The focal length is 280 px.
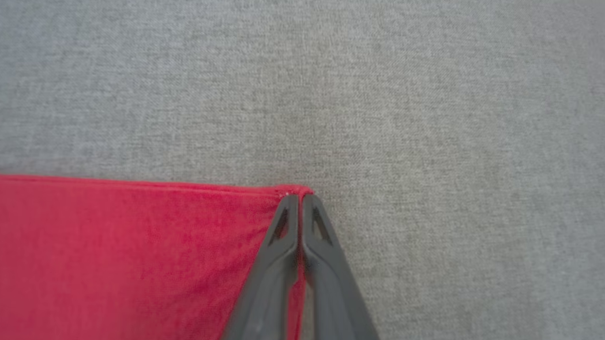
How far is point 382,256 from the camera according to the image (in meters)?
0.096

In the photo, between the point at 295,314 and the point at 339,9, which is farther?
the point at 339,9

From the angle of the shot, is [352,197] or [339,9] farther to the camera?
[339,9]

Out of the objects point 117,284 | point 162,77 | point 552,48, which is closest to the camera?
point 117,284

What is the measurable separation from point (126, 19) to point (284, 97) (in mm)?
75

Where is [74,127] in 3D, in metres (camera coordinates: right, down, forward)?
(-0.080, -0.015, 0.100)

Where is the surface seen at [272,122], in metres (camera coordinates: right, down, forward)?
(-0.011, -0.018, 0.106)

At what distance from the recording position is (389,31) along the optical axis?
12.7cm

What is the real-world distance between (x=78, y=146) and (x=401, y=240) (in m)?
0.117

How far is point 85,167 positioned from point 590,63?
0.240 meters

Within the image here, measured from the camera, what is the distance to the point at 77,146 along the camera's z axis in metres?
0.098

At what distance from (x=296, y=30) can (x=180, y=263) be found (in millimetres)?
102

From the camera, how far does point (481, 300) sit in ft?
0.311

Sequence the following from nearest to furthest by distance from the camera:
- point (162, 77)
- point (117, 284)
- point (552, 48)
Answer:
point (117, 284), point (162, 77), point (552, 48)

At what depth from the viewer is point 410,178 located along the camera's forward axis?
10.5 cm

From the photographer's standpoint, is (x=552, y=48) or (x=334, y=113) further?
(x=552, y=48)

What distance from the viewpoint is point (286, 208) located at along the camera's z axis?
0.089 metres

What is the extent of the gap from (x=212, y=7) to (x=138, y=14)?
0.031 meters

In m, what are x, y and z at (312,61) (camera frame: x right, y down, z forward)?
(0.004, -0.045, 0.117)

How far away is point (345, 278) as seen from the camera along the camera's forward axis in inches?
2.54

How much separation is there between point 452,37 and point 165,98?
0.425ft

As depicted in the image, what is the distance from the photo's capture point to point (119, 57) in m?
0.110

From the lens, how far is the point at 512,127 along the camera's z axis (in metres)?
0.118
